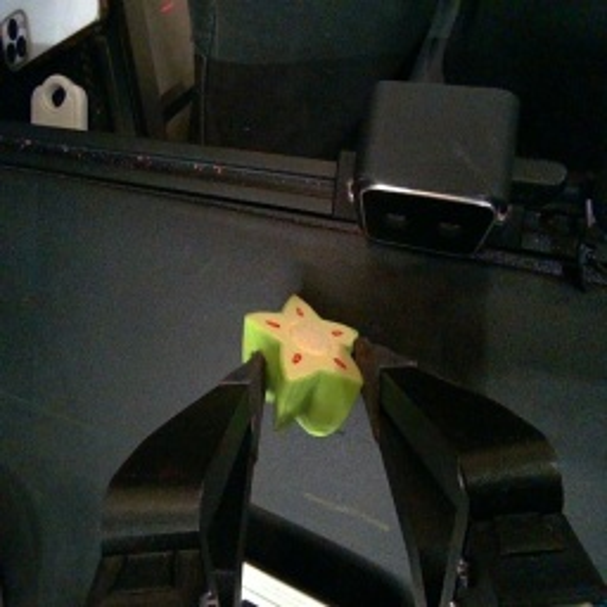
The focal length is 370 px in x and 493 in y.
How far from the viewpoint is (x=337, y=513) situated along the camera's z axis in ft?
0.571

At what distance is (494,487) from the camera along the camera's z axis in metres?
0.071

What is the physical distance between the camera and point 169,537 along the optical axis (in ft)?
0.226

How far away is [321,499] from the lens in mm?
176

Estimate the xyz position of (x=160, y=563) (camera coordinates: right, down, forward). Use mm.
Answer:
(-27, 36, 69)

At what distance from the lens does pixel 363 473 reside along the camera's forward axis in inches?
6.69

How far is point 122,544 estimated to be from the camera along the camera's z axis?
6.9 cm

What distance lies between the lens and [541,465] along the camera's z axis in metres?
0.072

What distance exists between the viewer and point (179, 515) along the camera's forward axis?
0.069m

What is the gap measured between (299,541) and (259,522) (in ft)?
0.070

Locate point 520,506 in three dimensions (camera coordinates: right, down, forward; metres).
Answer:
(0.042, 0.029, 0.071)

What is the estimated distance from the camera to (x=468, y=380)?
0.514ft

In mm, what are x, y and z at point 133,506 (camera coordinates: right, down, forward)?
(-32, 28, 70)
